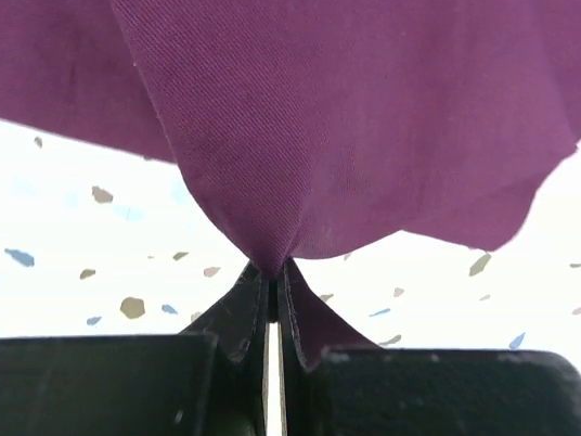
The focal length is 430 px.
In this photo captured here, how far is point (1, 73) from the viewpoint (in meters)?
0.155

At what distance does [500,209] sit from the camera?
9.47 inches

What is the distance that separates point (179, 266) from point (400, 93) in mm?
142

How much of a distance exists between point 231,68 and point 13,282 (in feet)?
0.564

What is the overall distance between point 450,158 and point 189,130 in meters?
0.135

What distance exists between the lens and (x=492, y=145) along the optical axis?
0.213 m

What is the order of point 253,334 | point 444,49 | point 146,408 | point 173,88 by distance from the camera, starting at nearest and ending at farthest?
point 146,408, point 253,334, point 173,88, point 444,49

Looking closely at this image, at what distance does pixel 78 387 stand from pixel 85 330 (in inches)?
9.60

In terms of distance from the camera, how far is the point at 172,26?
0.405 feet

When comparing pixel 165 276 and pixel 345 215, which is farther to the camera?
pixel 165 276

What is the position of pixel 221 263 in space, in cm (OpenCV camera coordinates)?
(-3.8, 2.5, 23.4)

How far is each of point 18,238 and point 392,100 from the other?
18.8 cm

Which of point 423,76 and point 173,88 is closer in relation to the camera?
point 173,88

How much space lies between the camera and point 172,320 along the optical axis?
9.97 inches

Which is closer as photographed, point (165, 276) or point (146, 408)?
point (146, 408)

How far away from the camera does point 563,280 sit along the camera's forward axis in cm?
29.8

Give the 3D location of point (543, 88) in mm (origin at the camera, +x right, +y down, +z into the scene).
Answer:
(120, -61, 202)

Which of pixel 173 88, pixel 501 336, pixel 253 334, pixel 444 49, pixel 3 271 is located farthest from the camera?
pixel 501 336

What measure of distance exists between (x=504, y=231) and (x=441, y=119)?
9.0 cm

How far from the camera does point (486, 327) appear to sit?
0.313 metres

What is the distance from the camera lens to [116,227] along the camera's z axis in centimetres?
20.9

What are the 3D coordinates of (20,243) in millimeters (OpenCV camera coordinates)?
(-133, 13, 204)

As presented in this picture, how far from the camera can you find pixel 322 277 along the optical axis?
0.254 meters
